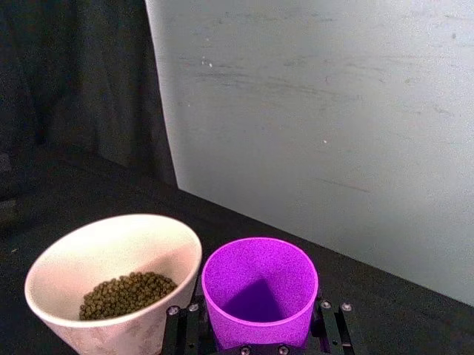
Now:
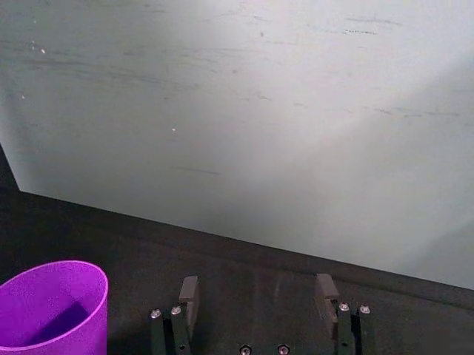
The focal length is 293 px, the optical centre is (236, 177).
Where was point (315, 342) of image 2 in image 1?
out of view
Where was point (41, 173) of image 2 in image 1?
[193, 171]
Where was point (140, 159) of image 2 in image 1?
[285, 167]
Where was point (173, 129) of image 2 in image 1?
[324, 141]
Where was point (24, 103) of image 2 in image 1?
[189, 110]
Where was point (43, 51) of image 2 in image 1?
[210, 65]
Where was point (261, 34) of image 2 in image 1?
[453, 36]
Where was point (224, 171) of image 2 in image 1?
[376, 190]
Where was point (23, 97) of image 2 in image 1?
[189, 105]
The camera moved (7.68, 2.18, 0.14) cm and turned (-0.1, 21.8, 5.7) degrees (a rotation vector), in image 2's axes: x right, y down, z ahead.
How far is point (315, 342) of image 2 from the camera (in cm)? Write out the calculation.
In image 1: out of view, so can't triangulate
Depth by eye ≈ 25.3 cm
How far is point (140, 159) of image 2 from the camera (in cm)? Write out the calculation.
In image 1: (285, 167)
Lens distortion: small
With the camera's turn undone = (285, 167) rotated by (0.1, -21.8, -5.7) degrees = (171, 167)
Shift in x = 171 − 140 = 31 px
Pixels from centre = 171 − 236 = -65 px
Depth = (focal length × move right − pixels from centre × move ahead) / shift = (293 × 7.68 − (-65) × 0.14) / 31 = (2250.24 − (-9.1)) / 31 = 2259.34 / 31 = 72.9 cm
